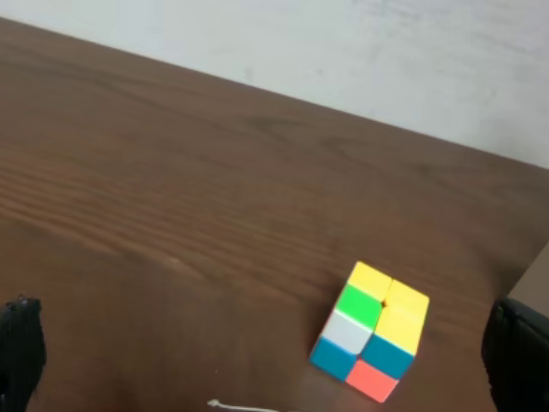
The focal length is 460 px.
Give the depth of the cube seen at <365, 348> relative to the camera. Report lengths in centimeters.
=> 26.0 cm or so.
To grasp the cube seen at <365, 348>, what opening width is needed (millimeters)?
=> roughly 49 mm
